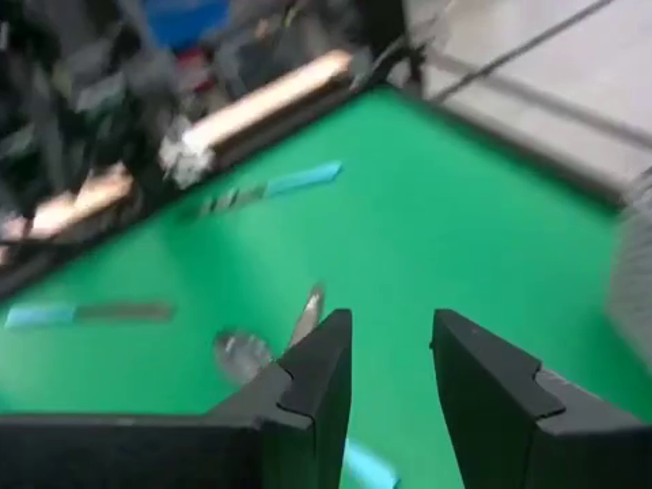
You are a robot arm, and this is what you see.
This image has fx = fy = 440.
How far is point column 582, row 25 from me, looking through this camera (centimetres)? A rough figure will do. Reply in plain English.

In camera coordinates, point column 582, row 25 has a depth of 214 centimetres.

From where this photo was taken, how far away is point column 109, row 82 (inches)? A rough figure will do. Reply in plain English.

The camera sees point column 109, row 82 at a depth of 14 inches.

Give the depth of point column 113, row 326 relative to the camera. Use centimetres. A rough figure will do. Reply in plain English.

The z-distance from the camera to point column 113, row 326 is 50 centimetres.

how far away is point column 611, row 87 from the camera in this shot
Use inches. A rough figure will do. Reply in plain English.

Point column 611, row 87 has a depth from the camera of 68 inches.

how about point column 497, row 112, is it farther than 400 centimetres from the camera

no

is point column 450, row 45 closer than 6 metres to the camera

yes

